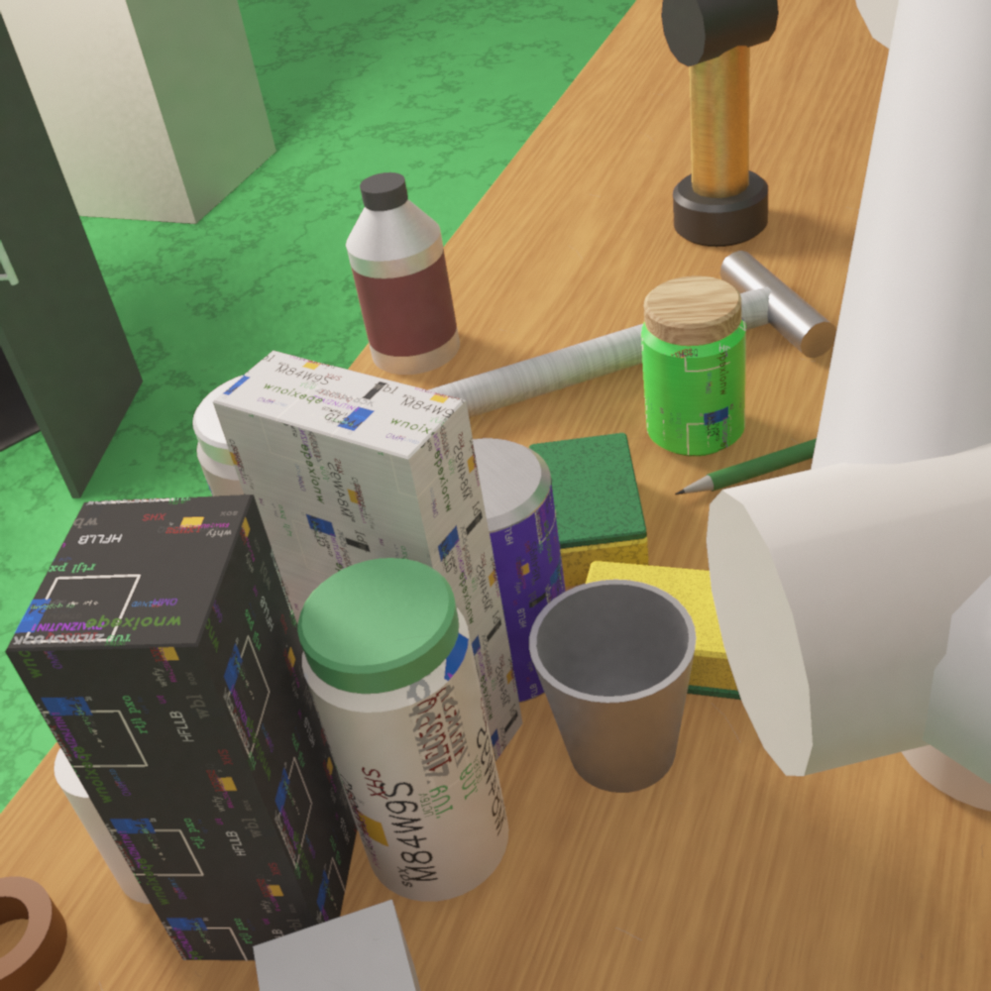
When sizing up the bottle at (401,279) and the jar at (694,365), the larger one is the bottle.
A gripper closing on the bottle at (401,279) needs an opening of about 6.2 cm.
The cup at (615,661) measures 6.4 cm across.
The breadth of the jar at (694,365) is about 5.8 cm.
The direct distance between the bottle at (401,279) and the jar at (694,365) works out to 21.7 cm.
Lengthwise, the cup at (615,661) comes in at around 9.3 cm.
